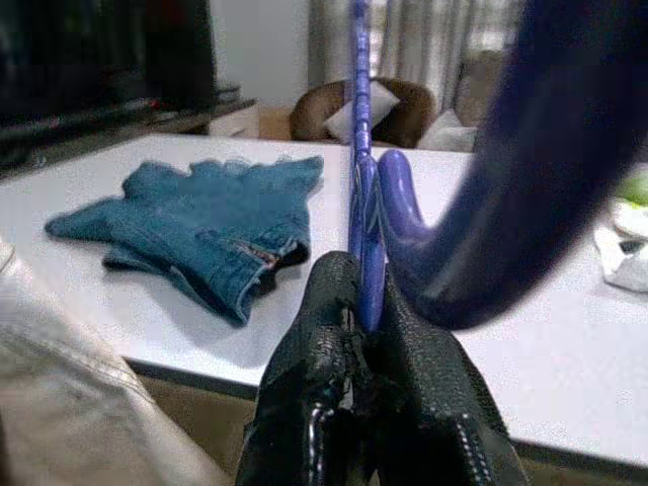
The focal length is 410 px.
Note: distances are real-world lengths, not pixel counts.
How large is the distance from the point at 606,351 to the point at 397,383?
1.070ft

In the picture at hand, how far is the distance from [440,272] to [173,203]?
45.4 cm

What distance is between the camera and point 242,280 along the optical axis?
0.308 meters

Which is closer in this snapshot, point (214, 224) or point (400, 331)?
point (400, 331)

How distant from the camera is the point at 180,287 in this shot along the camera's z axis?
376mm

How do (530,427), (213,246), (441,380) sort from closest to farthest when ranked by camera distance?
(441,380) → (530,427) → (213,246)

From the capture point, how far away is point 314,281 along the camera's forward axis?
0.083 meters

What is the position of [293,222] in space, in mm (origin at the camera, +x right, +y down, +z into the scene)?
(-27, -15, 384)

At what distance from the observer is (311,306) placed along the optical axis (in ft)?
0.240

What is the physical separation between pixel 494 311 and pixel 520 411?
23.7 centimetres

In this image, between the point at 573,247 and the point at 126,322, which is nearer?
the point at 573,247

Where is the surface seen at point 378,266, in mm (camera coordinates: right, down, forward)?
(11, 6, 82)

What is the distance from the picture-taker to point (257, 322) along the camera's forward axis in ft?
1.086

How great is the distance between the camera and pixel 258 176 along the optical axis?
1.969ft

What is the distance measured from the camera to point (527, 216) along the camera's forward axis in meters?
0.061

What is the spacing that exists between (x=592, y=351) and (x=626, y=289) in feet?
0.389

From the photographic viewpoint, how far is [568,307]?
0.358m

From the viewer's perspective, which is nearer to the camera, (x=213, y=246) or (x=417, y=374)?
(x=417, y=374)

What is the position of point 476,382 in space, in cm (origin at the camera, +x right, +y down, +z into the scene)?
(2.4, 2.2, 6.4)

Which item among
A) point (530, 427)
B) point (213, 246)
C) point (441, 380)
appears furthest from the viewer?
point (213, 246)

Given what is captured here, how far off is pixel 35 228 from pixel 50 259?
106 millimetres

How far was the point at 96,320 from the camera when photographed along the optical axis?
1.087 feet
